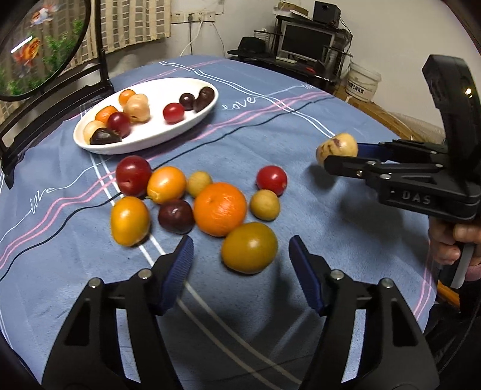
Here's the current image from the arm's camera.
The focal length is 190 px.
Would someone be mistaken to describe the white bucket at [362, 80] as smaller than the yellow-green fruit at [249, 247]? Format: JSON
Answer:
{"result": "yes"}
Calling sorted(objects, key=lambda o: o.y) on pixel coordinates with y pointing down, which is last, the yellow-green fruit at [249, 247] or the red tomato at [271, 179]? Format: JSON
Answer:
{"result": "the yellow-green fruit"}
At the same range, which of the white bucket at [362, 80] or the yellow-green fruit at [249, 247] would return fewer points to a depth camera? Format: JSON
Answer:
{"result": "the yellow-green fruit"}
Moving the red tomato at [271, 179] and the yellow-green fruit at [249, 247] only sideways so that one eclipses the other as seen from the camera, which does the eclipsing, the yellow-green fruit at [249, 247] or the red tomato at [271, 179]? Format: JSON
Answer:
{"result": "the yellow-green fruit"}
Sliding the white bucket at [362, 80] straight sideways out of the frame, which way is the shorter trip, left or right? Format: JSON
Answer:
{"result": "right"}
